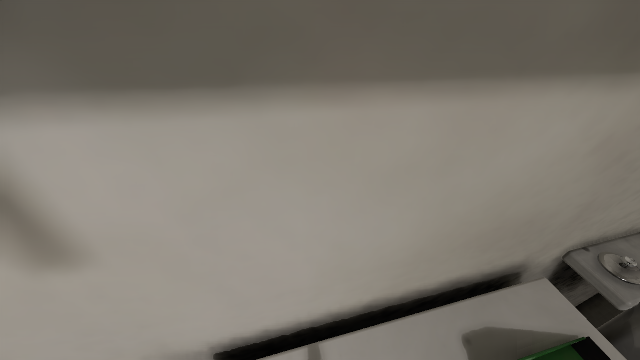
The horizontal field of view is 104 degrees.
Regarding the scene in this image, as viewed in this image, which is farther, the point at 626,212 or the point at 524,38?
the point at 626,212

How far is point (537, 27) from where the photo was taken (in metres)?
0.17

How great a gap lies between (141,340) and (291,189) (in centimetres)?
27.4

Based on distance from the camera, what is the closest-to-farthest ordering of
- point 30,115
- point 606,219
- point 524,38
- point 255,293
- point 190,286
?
1. point 30,115
2. point 524,38
3. point 190,286
4. point 255,293
5. point 606,219

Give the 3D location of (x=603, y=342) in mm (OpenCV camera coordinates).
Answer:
(440, 252, 392)

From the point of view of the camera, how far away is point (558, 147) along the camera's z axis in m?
0.27

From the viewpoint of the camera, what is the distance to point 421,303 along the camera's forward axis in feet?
1.59

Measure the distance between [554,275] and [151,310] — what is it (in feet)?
2.76

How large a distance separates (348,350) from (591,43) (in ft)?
1.38

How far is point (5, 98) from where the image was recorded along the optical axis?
0.389 ft

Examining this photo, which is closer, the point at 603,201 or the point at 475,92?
the point at 475,92

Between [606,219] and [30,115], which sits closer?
[30,115]

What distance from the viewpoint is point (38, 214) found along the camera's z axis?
0.526 ft

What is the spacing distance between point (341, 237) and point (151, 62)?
214 mm

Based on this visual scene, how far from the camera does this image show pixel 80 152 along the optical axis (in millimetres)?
143

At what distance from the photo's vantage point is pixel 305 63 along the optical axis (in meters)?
0.14

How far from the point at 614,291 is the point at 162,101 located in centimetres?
73.1

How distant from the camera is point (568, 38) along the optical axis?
181 millimetres

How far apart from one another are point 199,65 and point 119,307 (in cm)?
25.2

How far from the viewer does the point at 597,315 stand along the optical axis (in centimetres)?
100.0

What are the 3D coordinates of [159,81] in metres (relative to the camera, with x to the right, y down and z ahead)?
(-0.083, -0.051, 0.131)

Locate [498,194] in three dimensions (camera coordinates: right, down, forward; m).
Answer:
(0.210, 0.017, 0.297)

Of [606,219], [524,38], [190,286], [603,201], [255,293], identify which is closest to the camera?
[524,38]
